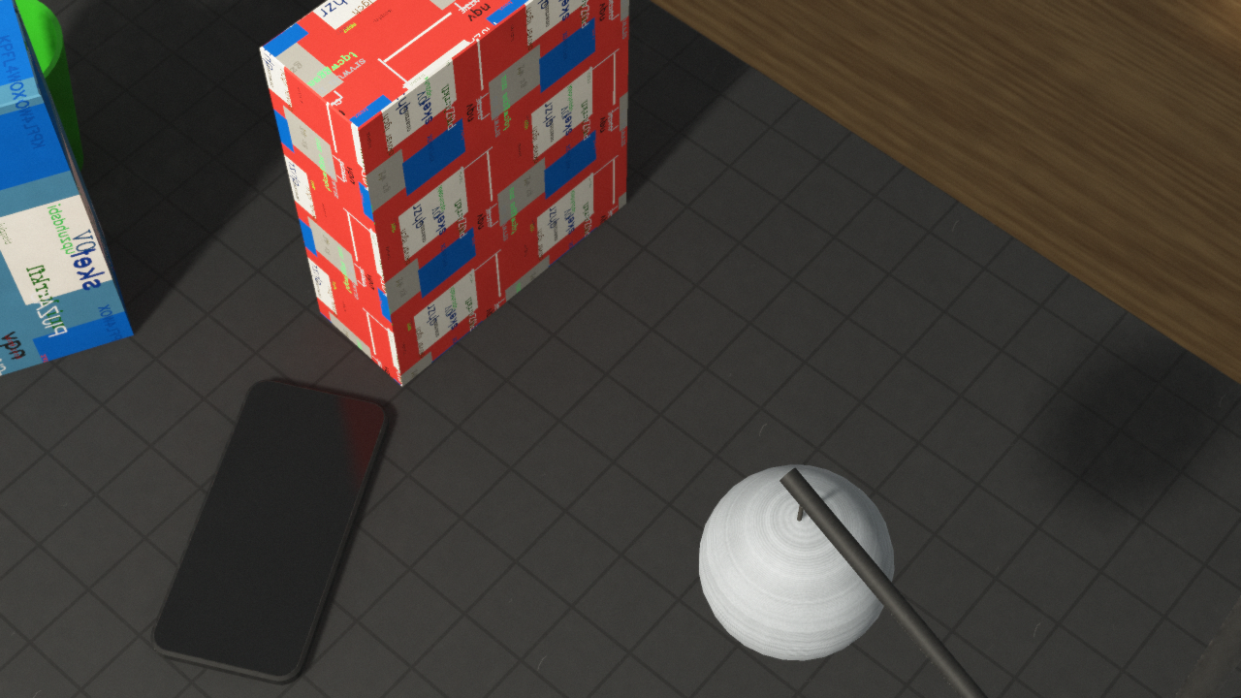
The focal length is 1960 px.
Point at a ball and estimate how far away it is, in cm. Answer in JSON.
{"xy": [791, 566], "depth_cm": 63.7}
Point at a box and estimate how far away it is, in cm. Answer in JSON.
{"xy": [446, 155], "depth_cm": 88.0}
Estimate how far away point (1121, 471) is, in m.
0.969
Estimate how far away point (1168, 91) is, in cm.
218.6
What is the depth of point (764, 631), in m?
0.647
